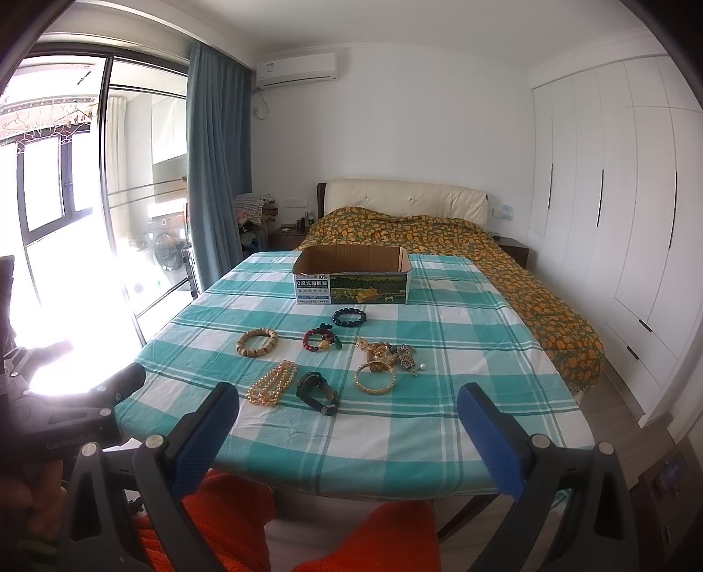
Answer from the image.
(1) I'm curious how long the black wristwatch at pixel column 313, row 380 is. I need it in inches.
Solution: Around 2.8 in, longest side.
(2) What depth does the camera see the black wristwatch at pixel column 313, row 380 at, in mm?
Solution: About 396 mm.
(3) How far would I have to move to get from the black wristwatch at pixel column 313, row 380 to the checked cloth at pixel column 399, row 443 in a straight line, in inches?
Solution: Approximately 6.2 in.
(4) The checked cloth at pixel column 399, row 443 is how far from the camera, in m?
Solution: The camera is 0.319 m from the checked cloth at pixel column 399, row 443.
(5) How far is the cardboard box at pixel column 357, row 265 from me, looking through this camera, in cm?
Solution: Its depth is about 81.1 cm.
